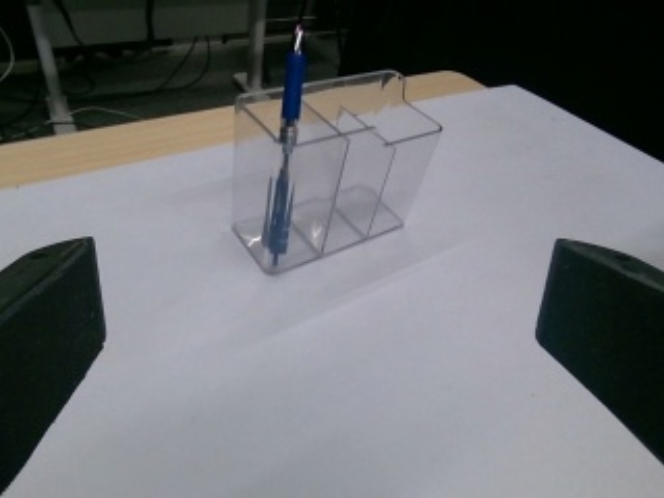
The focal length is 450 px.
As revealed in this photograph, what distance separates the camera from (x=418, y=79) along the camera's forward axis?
635 mm

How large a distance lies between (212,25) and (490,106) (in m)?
1.386

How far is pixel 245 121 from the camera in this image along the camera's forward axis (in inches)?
10.07

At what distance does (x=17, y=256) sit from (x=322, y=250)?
0.203 meters

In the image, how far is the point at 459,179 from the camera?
0.431m

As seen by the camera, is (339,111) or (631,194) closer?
(339,111)

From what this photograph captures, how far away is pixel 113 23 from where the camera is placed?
1.403m

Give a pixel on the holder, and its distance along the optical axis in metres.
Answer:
(328,173), 0.268 metres

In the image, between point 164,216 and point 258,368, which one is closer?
point 258,368

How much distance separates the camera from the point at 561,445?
0.833 feet

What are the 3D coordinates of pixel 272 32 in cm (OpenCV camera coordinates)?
(-31.0, -112.3, 230.7)

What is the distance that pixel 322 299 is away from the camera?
0.297 metres

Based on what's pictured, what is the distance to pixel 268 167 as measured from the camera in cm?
25.8

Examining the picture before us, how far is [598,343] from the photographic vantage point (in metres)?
0.084

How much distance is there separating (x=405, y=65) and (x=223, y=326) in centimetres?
139.8

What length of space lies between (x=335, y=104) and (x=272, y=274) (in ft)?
0.419

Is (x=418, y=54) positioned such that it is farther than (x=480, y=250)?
Yes

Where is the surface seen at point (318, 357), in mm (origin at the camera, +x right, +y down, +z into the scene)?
(-9, 64, 264)
